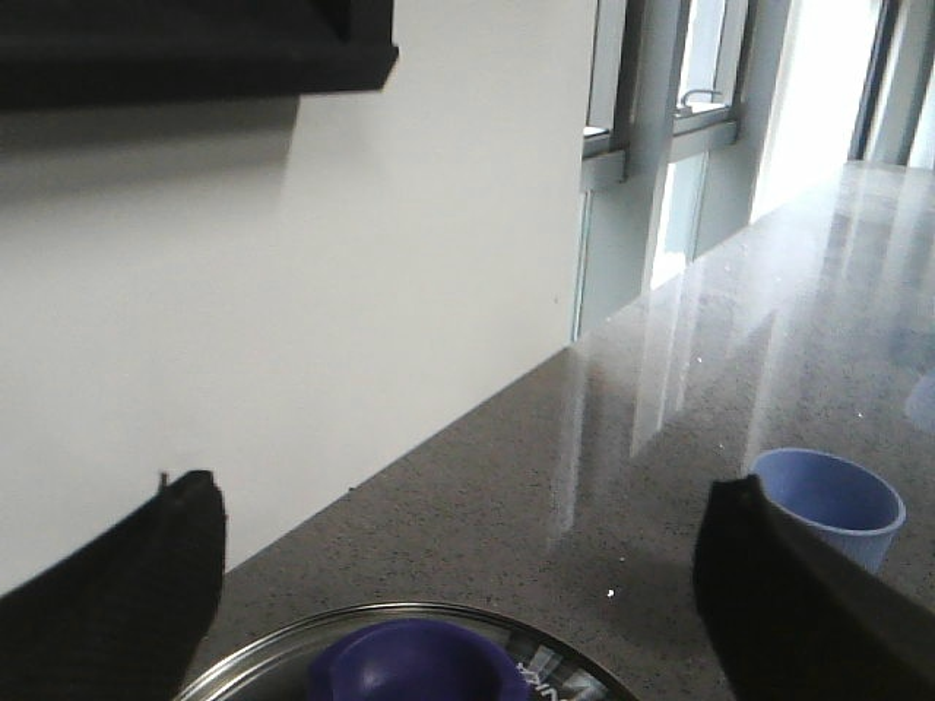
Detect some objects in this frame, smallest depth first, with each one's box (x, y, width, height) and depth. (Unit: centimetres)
blue cup: [307, 619, 222, 82]; 18.7 cm
metal pan: [175, 603, 461, 98]; 24.4 cm
blue cup: [751, 448, 155, 124]; 43.9 cm

